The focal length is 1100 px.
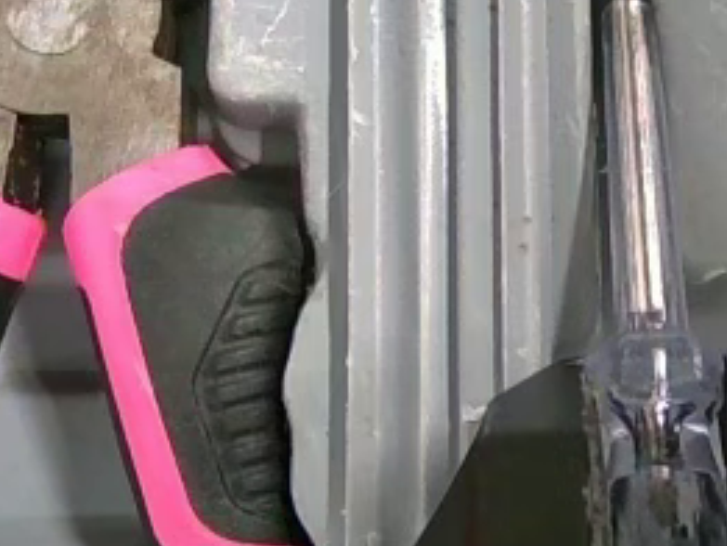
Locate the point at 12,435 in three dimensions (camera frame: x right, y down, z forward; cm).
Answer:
(-3.5, 1.7, 11.8)

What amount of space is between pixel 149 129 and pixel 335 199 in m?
0.019

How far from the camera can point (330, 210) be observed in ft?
0.361

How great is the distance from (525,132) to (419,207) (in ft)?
0.045

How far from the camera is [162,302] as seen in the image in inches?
4.16

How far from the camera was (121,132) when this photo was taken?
11.2 centimetres

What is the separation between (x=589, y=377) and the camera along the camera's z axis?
94mm

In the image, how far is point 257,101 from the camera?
0.114m

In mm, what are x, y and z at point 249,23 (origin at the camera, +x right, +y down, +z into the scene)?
(-11, -25, 115)

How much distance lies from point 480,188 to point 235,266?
0.025 metres

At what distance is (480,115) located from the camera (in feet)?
0.365

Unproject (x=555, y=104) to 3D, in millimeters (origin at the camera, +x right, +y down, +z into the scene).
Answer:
(20, -17, 112)

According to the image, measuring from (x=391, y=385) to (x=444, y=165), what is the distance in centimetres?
2.3

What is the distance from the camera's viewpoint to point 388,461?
0.342 ft

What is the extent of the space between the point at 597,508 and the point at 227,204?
50 millimetres

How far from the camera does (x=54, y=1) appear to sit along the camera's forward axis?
0.375 feet

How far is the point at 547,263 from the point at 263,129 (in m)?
0.032

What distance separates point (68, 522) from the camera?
0.115 meters
